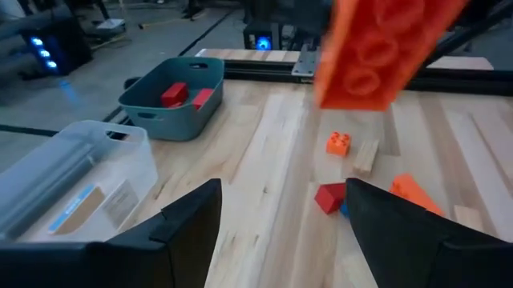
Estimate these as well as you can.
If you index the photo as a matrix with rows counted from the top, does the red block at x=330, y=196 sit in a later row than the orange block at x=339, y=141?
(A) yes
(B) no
A

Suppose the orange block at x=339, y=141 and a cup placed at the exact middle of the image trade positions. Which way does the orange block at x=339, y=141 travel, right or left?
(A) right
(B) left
B

